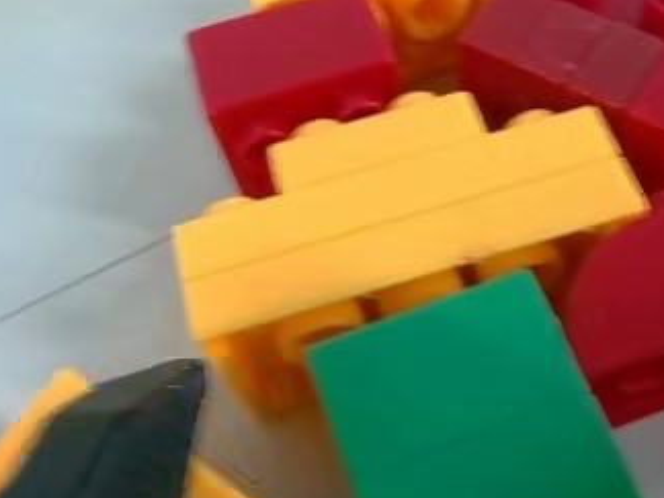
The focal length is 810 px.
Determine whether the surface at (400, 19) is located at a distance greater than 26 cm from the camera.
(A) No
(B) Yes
A
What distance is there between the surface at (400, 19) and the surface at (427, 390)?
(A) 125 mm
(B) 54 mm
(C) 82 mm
C
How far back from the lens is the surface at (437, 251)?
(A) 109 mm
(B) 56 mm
A
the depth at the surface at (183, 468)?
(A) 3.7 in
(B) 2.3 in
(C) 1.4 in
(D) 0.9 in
A
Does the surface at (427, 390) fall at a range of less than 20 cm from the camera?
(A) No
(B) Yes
B
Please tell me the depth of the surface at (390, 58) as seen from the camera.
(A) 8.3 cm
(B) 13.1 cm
B
